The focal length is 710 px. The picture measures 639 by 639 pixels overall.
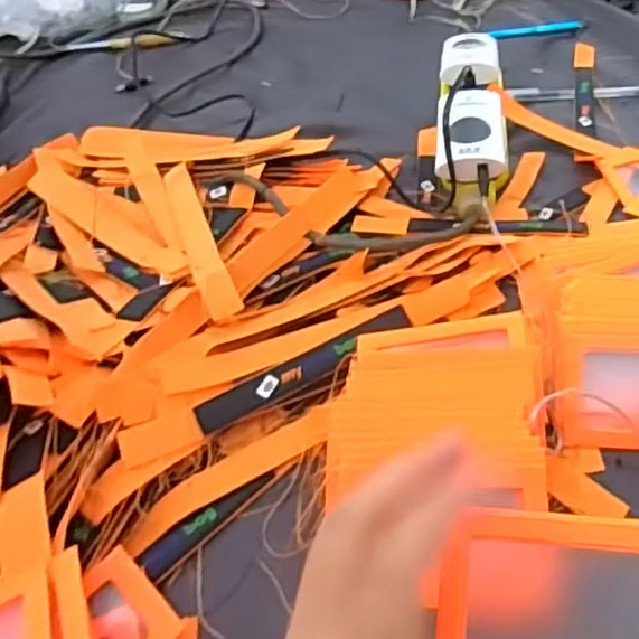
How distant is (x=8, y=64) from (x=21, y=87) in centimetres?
5.3

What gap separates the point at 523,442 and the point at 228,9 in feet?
2.345

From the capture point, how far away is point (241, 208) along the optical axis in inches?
22.56

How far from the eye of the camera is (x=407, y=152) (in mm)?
608

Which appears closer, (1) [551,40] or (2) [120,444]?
(2) [120,444]

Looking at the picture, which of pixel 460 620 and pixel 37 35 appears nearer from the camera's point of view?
pixel 460 620

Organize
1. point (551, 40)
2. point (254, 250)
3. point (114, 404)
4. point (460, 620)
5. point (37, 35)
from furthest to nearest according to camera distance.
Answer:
1. point (37, 35)
2. point (551, 40)
3. point (254, 250)
4. point (114, 404)
5. point (460, 620)

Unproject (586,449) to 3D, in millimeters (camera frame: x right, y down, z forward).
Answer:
(150, 72, 391)

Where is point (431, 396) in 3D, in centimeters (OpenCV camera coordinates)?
(6.4, 4.1, 40.2)

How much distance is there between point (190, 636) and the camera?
38.3 cm

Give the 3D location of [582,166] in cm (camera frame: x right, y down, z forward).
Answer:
(22.1, -12.8, 55.5)

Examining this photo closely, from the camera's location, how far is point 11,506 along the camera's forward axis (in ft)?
1.280

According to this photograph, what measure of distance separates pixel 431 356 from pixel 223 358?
0.429 ft

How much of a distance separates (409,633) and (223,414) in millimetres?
245

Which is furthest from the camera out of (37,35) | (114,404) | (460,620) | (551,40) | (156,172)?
(37,35)

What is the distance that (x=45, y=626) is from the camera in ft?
1.157

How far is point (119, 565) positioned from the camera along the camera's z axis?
39.9 centimetres

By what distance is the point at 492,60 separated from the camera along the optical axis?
60.0cm

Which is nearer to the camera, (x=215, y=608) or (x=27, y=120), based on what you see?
(x=215, y=608)

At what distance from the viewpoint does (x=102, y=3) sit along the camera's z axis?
0.920 m

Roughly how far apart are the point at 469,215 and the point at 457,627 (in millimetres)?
331

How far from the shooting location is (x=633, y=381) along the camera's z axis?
1.281 feet

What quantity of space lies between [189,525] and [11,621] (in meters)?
0.087
